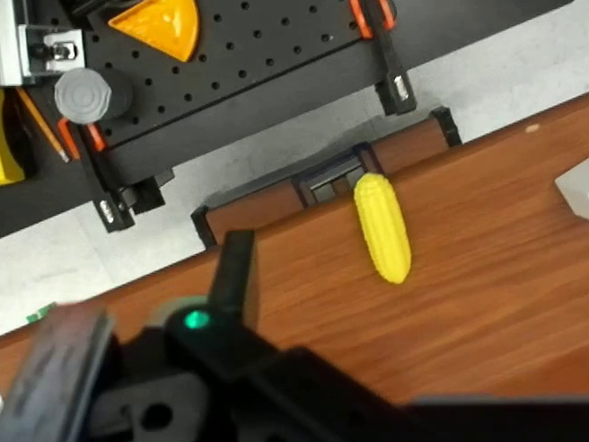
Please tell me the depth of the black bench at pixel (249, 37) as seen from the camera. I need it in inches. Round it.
22 inches
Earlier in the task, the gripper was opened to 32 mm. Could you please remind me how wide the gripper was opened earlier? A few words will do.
32 mm wide
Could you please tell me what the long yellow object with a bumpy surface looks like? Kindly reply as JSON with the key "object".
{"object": "corn cob"}
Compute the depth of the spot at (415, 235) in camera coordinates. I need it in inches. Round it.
21 inches
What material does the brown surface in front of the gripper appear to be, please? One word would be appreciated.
Wood
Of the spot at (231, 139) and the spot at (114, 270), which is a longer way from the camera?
The spot at (114, 270)
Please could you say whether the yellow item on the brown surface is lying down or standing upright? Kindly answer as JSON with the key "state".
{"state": "lying down"}
